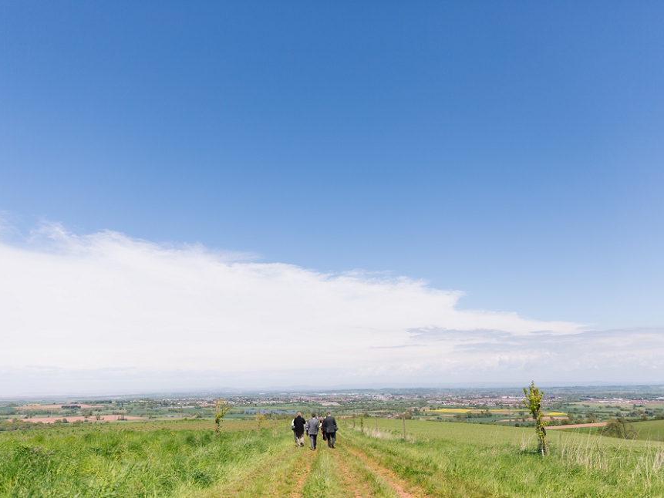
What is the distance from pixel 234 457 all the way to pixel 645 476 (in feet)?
54.9

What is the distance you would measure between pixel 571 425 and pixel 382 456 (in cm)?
7150

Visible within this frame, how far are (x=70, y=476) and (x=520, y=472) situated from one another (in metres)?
14.6

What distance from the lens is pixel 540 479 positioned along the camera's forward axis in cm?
1289

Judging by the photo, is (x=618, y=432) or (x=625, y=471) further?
(x=618, y=432)

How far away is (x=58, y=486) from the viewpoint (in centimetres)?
893

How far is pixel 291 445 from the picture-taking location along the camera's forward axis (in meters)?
22.4

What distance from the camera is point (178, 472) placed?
477 inches

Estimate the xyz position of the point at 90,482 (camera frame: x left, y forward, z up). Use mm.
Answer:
(6265, 9354, -6118)

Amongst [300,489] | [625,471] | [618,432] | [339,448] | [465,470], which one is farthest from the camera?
[618,432]

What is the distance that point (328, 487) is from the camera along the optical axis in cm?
1071

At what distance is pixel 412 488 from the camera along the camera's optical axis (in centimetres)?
1103

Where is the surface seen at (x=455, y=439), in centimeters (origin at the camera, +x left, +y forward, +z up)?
(-1202, 3636, -1889)

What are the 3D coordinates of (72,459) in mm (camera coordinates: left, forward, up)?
(9052, 12542, -7433)

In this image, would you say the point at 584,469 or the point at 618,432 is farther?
the point at 618,432

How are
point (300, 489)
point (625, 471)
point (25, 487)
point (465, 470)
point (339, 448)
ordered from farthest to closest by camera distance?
point (339, 448) > point (625, 471) > point (465, 470) > point (300, 489) > point (25, 487)

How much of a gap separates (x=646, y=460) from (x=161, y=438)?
26.3 metres

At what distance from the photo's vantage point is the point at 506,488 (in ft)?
34.9

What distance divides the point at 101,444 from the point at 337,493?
14702 millimetres

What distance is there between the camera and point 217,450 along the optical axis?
16865 mm

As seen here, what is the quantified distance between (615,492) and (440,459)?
5.85 metres

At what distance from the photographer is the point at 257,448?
20383 millimetres

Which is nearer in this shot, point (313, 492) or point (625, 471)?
point (313, 492)
